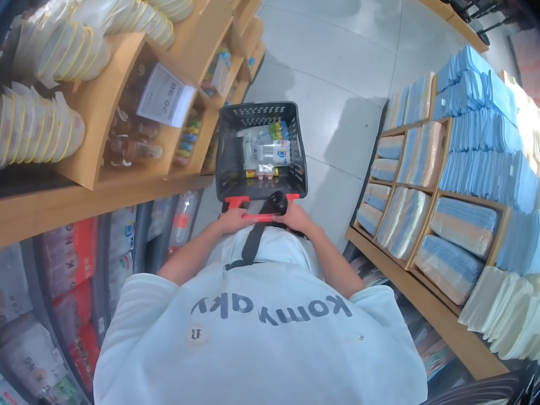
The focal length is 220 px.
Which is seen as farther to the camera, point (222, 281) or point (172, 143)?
point (172, 143)

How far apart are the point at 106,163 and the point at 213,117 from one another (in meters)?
0.643

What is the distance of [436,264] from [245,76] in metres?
1.518

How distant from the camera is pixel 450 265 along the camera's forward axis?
0.510m

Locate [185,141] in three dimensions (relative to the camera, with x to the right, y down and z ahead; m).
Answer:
(-0.416, -0.309, 1.000)

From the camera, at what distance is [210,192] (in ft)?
5.425

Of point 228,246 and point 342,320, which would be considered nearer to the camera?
point 342,320

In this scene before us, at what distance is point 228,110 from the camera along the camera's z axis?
102.2 centimetres

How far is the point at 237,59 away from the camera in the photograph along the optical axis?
96.9 centimetres

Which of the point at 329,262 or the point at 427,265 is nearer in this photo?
the point at 329,262

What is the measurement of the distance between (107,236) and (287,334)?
0.705 metres

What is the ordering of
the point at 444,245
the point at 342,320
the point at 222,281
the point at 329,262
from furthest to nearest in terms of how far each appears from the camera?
the point at 444,245, the point at 329,262, the point at 222,281, the point at 342,320

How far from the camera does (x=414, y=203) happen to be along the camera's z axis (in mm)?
838

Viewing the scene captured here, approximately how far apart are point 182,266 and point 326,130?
1.376 metres

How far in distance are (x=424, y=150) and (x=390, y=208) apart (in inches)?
14.47

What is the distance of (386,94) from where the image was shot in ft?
4.488

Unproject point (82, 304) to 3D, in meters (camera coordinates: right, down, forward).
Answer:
(-0.774, 0.416, 0.576)

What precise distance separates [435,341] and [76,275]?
1.318 m

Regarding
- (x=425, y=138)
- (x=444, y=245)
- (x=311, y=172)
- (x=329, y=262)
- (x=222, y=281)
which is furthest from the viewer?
(x=311, y=172)

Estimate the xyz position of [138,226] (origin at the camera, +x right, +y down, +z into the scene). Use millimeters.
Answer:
(-592, 103, 854)

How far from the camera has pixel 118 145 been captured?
0.463 metres

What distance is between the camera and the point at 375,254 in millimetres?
1055

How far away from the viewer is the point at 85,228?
0.507 meters
